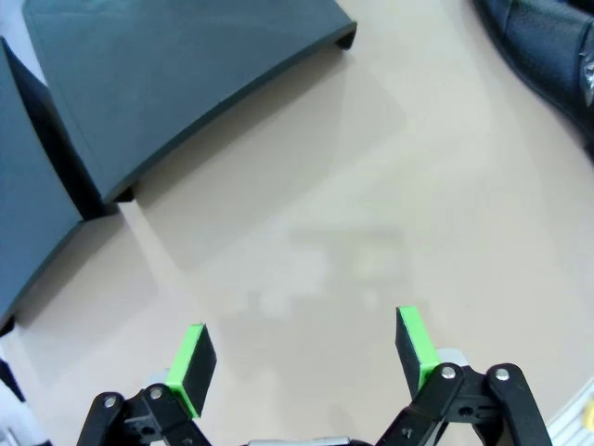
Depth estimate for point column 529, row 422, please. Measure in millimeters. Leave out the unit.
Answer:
69
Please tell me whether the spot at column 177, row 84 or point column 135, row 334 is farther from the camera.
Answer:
point column 135, row 334
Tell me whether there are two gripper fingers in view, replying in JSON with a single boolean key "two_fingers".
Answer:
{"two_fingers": true}
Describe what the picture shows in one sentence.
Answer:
An open two-fingered gripper reaches over a smooth beige surface, with dark curved panels at the upper left and a shiny black object at the upper right.
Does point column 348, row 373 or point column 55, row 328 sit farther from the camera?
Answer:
point column 55, row 328
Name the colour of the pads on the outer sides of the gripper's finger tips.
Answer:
The pads are bright green.
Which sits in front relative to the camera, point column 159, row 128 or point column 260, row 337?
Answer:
point column 159, row 128
